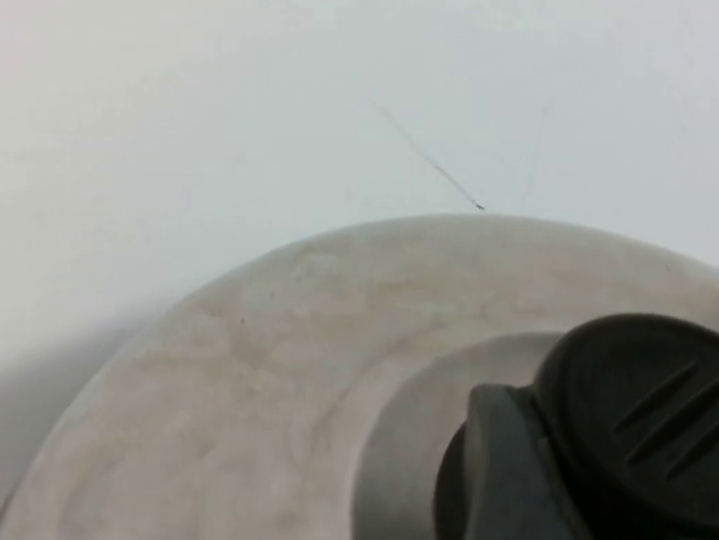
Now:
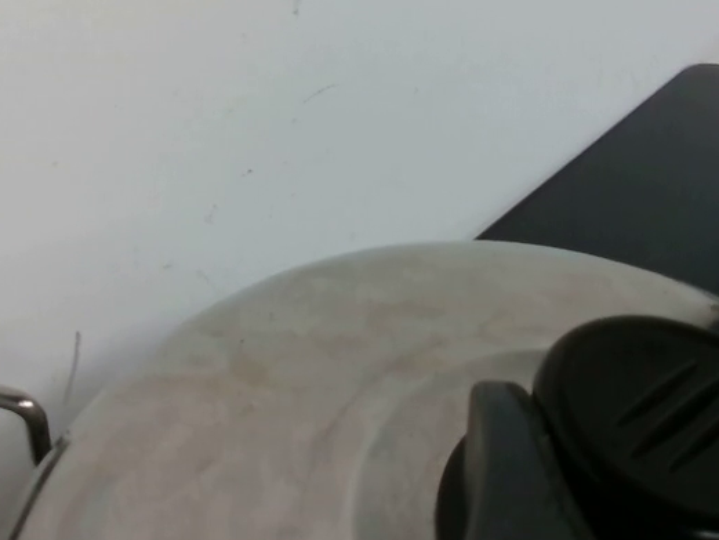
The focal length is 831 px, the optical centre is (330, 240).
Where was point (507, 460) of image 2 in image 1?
on the gripper
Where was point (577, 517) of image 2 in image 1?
on the gripper
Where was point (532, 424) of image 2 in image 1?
on the gripper
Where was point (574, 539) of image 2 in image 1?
on the gripper
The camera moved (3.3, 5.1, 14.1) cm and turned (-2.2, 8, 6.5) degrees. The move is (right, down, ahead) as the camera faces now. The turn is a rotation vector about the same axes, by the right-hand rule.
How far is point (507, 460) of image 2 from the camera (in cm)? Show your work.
Match in image 1: it moves with the camera, so can't triangulate
Depth ≈ 8.9 cm
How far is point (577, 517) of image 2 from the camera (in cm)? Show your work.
Match in image 1: it moves with the camera, so can't triangulate
Depth ≈ 7.8 cm
